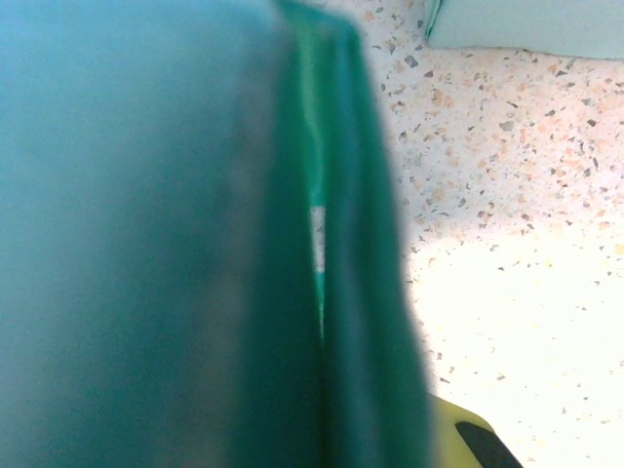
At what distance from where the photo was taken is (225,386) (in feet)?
0.387

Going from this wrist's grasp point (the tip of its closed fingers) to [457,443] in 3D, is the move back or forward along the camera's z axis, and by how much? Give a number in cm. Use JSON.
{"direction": "back", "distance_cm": 3.6}

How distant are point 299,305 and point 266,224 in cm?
3.1

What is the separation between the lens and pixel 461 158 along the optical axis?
13.6 centimetres

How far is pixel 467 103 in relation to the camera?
133mm

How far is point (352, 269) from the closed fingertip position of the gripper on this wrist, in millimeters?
46

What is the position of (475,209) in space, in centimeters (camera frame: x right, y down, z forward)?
(5.8, -1.0, 13.7)

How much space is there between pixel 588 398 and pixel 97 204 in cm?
19.5

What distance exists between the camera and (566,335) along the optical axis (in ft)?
0.458

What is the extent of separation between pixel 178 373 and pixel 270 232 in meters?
0.055

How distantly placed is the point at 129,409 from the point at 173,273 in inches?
1.71

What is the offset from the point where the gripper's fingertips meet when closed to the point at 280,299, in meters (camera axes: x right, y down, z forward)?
(-0.012, -0.014, 0.034)

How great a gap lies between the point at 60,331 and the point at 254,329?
0.201 ft

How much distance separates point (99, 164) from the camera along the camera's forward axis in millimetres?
140

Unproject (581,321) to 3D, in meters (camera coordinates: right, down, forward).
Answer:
(0.098, 0.030, 0.138)

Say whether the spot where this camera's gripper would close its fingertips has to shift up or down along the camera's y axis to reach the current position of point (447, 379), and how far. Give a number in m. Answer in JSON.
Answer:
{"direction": "down", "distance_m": 0.021}

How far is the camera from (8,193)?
0.136m

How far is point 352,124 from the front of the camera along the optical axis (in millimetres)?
138

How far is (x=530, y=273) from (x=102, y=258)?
15.2 cm

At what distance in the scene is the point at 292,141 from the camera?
14.2 cm

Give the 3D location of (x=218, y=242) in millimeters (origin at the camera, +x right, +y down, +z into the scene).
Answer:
(-33, 2, 134)

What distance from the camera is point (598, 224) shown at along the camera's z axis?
0.436 feet
